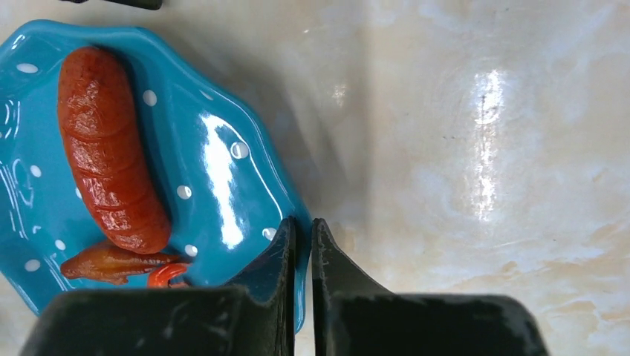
Nearer to the end effector: the sausage located at (x=95, y=104) or the blue dotted plate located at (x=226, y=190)? Use a full sentence. -> Between the blue dotted plate and the sausage located at (x=95, y=104), the end effector is closest to the blue dotted plate.
